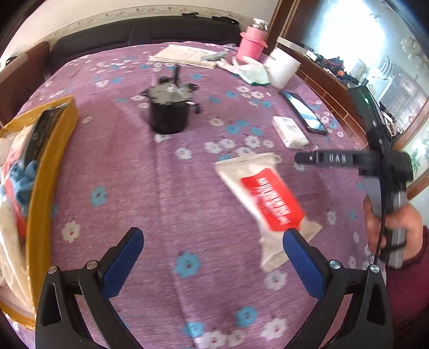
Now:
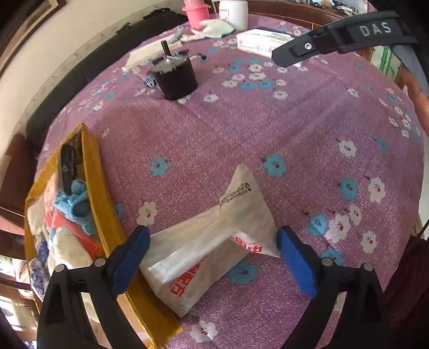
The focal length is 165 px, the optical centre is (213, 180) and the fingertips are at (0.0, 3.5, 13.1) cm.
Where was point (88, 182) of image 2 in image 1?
[39, 173]
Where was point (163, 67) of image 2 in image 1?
[162, 94]
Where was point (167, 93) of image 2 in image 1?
[152, 120]
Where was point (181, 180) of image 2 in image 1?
[106, 224]
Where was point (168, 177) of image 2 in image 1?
[99, 212]
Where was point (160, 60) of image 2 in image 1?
[165, 82]
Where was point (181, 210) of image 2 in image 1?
[95, 249]
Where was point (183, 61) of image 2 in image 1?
[181, 100]
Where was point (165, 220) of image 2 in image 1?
[80, 248]
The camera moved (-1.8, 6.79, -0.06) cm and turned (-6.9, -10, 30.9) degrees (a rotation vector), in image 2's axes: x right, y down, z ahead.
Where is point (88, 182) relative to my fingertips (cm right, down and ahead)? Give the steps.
Same point in image 1: (39, 173)
Lens distortion: too large to triangulate
Depth by eye ≈ 12.9 cm
Right of the camera ≈ -12.4 cm
Down from the camera ≈ 0.2 cm
From the fingertips = (right, down, depth) - fingertips = (-12.4, 0.2, 12.9) - (0.0, 3.5, 13.1) = (-12.4, -3.3, -0.2) cm
Between the fingers? no
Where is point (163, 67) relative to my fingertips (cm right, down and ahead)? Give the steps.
Same point in image 1: (162, 94)
Lens distortion: too large to triangulate
Depth by eye ≈ 18.0 cm
Right of the camera ≈ -6.8 cm
Down from the camera ≈ -15.5 cm
From the fingertips = (right, down, depth) - fingertips = (-6.8, -15.5, 18.0) - (0.0, 3.5, 13.1) = (-6.8, -19.0, 4.9) cm
Between the fingers? no
